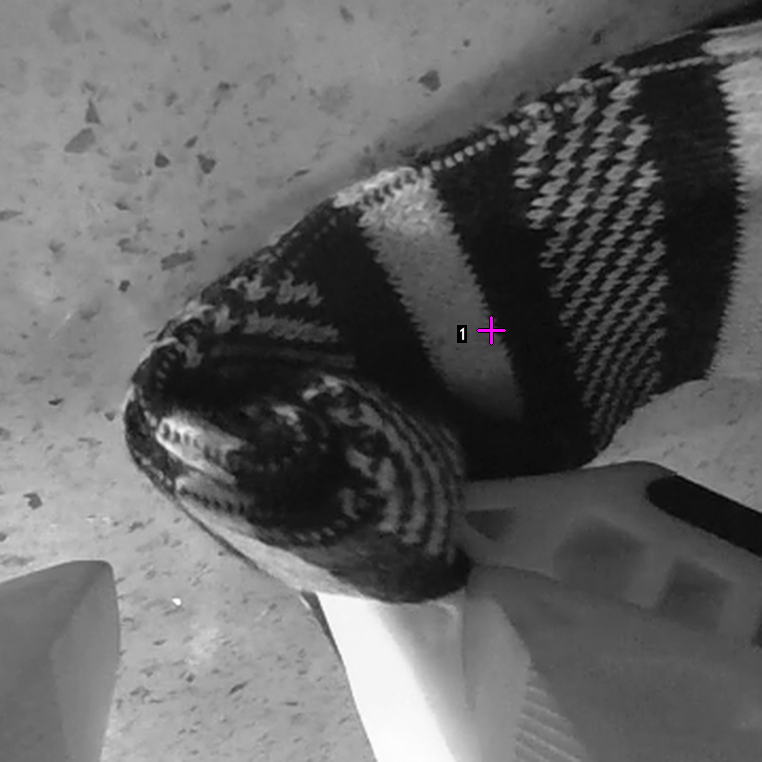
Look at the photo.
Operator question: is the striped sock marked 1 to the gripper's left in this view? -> no
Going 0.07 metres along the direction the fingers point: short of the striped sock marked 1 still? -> no
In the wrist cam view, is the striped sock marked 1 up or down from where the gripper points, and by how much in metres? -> 0.019 up
